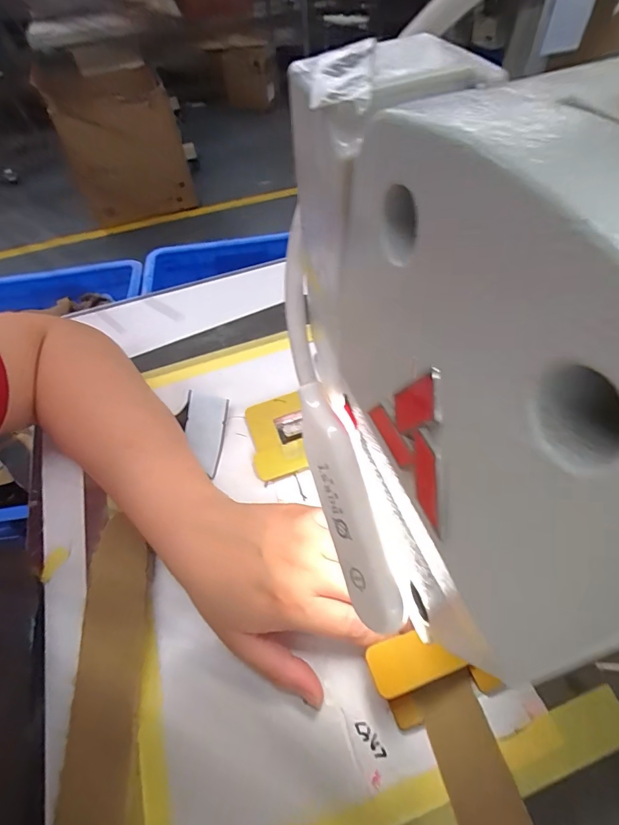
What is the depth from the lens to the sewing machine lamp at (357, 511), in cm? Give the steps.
Edges: (314, 383), (393, 634)
Actual size across the view ≈ 11.1 cm
Size in the image = sqrt((393 - 314)^2 + (634 - 383)^2) = 263 px
Focal length ≈ 420 px
Depth = focal length * actual size / size in the image = 420 * 11.1 / 263 = 17.7 cm
